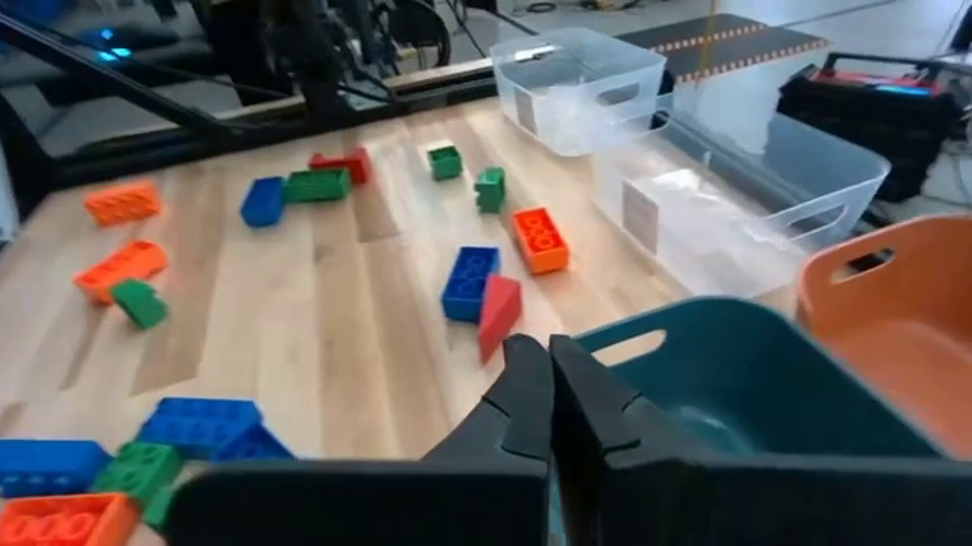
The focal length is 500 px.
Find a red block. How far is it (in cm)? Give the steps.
Pixel: (501, 296)
Opposite edges: (494, 351), (507, 278)
Size in the image = √((507 - 494)² + (351 - 278)²) = 74 px
True size ≈ 5.3 cm
Depth = focal length · true size / size in the image = 500 · 5.3 / 74 = 35.8 cm
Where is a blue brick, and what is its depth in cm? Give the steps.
Pixel: (193, 423)
Opposite edges: (198, 459), (200, 400)
Size in the image = √((200 - 198)² + (459 - 400)²) = 59 px
True size ≈ 3.6 cm
Depth = focal length · true size / size in the image = 500 · 3.6 / 59 = 30.5 cm
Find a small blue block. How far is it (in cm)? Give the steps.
Pixel: (261, 210)
Opposite edges: (243, 202), (283, 202)
Size in the image = 283 - 243 = 40 px
True size ≈ 3.8 cm
Depth = focal length · true size / size in the image = 500 · 3.8 / 40 = 47.5 cm
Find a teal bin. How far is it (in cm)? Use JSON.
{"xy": [737, 376], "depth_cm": 27.0}
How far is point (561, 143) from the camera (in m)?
0.551
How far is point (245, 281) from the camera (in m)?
0.437
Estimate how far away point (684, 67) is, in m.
3.081
